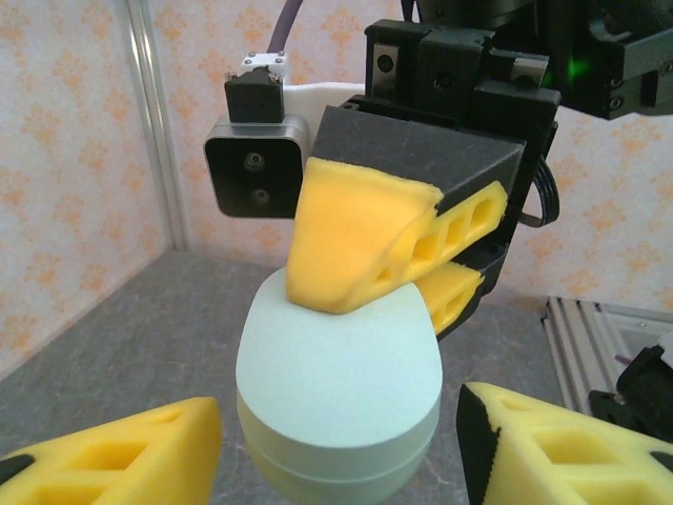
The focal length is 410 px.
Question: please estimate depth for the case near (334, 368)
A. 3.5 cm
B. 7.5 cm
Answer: B.

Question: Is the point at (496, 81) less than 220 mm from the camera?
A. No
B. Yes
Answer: B.

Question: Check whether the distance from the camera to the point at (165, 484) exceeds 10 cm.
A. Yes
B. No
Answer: B.

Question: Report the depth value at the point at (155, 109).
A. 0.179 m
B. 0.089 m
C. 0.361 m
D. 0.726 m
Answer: D.

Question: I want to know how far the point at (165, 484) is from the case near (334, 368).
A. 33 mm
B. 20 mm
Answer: A.

